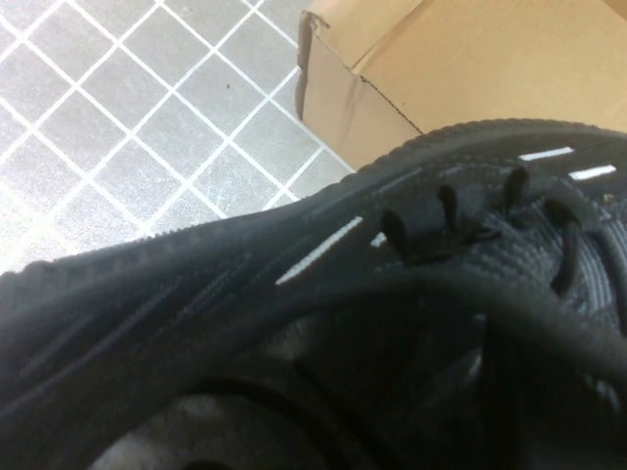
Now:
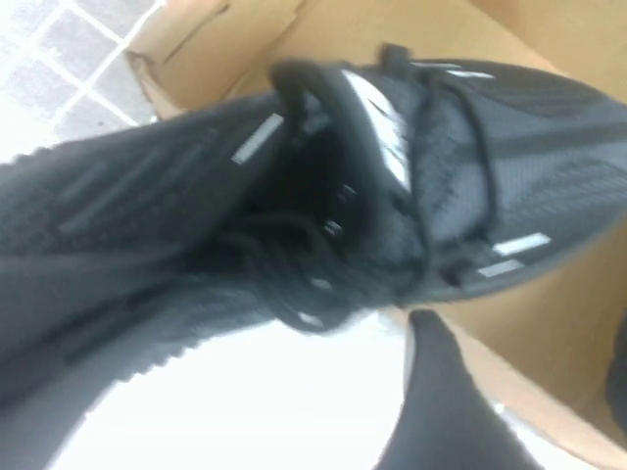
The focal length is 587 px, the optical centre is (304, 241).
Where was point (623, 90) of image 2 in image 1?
out of view
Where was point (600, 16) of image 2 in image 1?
out of view
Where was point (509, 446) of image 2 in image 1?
on the gripper
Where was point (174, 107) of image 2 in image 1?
[347, 71]
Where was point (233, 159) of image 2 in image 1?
moved
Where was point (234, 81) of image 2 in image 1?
[362, 56]
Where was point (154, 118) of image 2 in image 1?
[279, 87]
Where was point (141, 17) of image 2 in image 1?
out of view
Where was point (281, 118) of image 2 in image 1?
moved
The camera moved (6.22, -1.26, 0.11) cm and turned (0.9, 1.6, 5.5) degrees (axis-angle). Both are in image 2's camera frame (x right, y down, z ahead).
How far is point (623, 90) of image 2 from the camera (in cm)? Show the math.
In image 1: out of view, so can't triangulate
Depth by eye ~ 38.4 cm
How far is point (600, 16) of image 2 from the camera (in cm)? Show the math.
In image 1: out of view, so can't triangulate
Depth by eye ~ 34.7 cm
